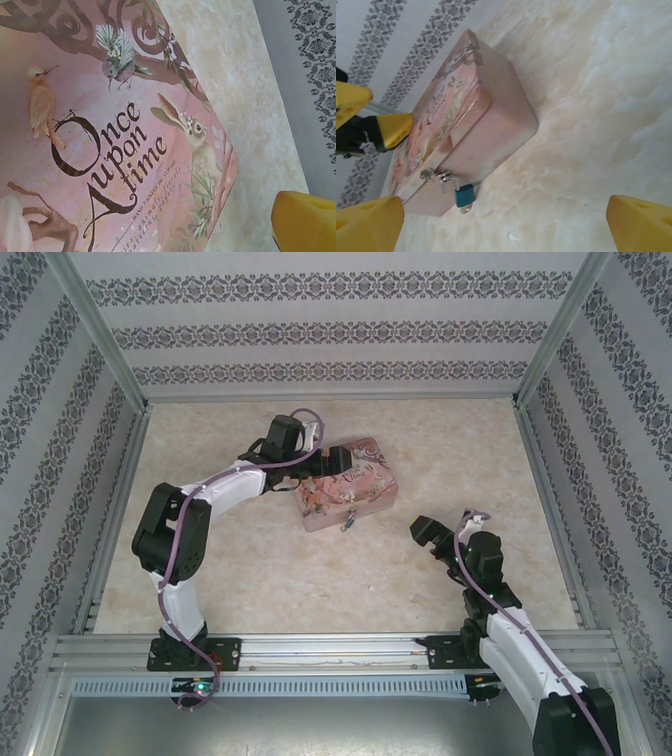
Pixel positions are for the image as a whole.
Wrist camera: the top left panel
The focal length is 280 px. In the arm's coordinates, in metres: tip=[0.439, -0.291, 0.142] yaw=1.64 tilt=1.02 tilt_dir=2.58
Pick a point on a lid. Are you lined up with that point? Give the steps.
Lid: pixel (87, 143)
Spot straight below the gripper: (71, 200)
Error right in the image ≈ 0.006 m
Error up in the image ≈ 0.026 m
Image right, in the arm's axes = (cos(yaw), sin(yaw)) = (cos(1.64), sin(1.64)) = (-0.069, 0.998)
Image up, in the arm's axes = (-sin(yaw), cos(yaw)) = (-0.998, -0.069)
Move = error right × image right + error up × image up = 0.006 × (-0.069, 0.998) + 0.026 × (-0.998, -0.069) = (-0.026, 0.004) m
Goal = tip + move = (0.439, -0.291) + (-0.026, 0.004) = (0.413, -0.287) m
Distance to move = √((-0.026)² + 0.004²) = 0.026 m
Lined up (within 0.02 m)? 0.026 ≥ 0.02, so no
